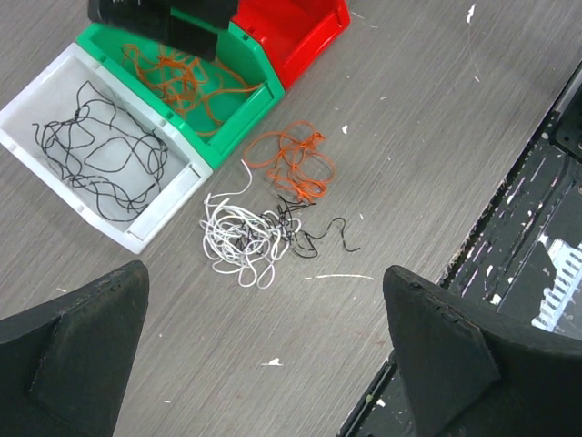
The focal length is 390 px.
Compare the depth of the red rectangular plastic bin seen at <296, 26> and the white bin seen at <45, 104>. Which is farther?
The red rectangular plastic bin.
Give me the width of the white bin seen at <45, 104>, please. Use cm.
Approximately 11.9 centimetres.
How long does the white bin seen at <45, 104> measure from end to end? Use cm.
Approximately 18.5 centimetres.
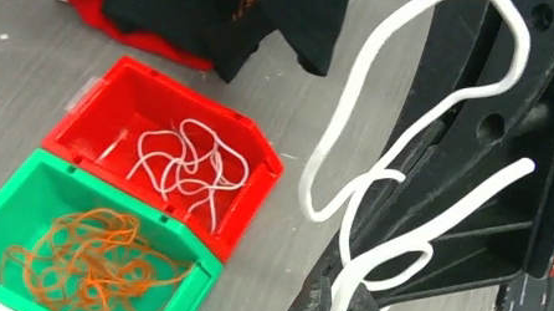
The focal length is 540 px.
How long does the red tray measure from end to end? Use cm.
Approximately 18.2 centimetres.
